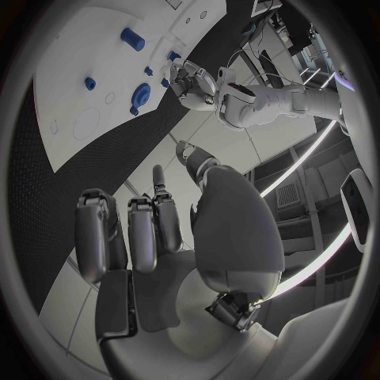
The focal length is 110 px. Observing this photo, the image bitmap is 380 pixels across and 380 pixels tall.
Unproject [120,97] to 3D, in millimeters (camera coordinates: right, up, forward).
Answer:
(-152, 167, 178)

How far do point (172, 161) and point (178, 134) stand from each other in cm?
40.1

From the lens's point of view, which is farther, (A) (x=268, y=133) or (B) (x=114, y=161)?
(A) (x=268, y=133)

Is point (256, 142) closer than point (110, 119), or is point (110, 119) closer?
point (110, 119)

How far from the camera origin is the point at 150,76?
0.676ft

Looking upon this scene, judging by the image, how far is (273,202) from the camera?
2.223m

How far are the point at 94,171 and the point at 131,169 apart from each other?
54.0 centimetres

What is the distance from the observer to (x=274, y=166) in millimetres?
2363

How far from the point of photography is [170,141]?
3.797ft

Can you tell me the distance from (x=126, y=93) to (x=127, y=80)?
1.36 inches

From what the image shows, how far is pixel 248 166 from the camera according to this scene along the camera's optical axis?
140.2cm

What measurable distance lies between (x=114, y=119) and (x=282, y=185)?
2.896 m

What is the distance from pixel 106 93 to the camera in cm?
13.4

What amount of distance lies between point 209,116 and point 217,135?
0.234 metres

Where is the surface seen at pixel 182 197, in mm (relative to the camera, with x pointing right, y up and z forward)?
(-52, -71, 1235)

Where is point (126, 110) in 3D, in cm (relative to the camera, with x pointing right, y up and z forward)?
(-16.5, 17.6, 23.5)

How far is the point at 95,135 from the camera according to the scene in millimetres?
185

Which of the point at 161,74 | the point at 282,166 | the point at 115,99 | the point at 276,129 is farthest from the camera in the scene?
the point at 282,166

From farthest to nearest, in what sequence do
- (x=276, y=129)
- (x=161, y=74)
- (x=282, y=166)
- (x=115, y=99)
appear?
(x=282, y=166) → (x=276, y=129) → (x=161, y=74) → (x=115, y=99)

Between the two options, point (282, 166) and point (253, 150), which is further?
point (282, 166)

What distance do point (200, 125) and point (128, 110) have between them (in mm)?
1209

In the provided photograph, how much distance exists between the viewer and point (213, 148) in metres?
1.397

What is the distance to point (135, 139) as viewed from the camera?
1.508 feet
